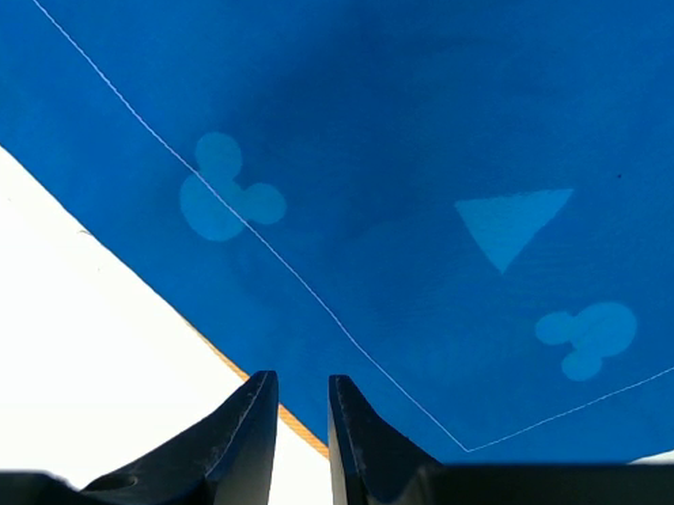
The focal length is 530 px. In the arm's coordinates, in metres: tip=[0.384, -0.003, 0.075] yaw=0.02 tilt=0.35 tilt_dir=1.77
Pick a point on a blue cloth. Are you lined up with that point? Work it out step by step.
Blue cloth: at (498, 188)
Spot straight below the gripper: (316, 296)
Error right in the image: about 0.057 m
Error up in the image: about 0.044 m
Image right, in the arm's axes = (cos(yaw), sin(yaw)) = (cos(0.02), sin(0.02)) = (1.000, 0.020)
Image up, in the arm's axes = (-sin(yaw), cos(yaw)) = (-0.020, 1.000)
Move = error right * image right + error up * image up = 0.057 * (1.000, 0.020) + 0.044 * (-0.020, 1.000) = (0.056, 0.045) m
Target = tip + move = (0.384, -0.003) + (0.056, 0.045) = (0.440, 0.042) m
Distance to move = sqrt(0.056^2 + 0.045^2) = 0.072 m
Lined up (within 0.02 m)? 0.072 >= 0.02, so no
